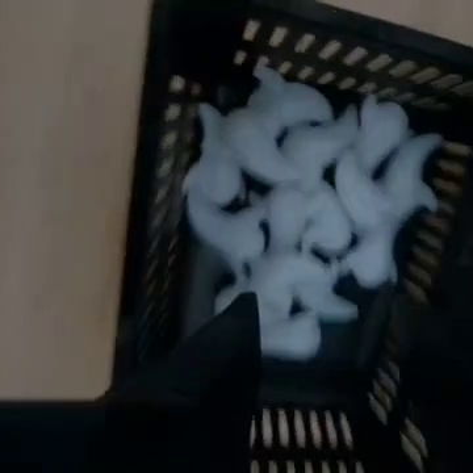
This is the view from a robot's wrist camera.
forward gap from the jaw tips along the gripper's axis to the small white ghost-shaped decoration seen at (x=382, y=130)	2.1 inches.
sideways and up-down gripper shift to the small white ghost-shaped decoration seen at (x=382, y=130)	0.8 inches to the right / 1.6 inches up.
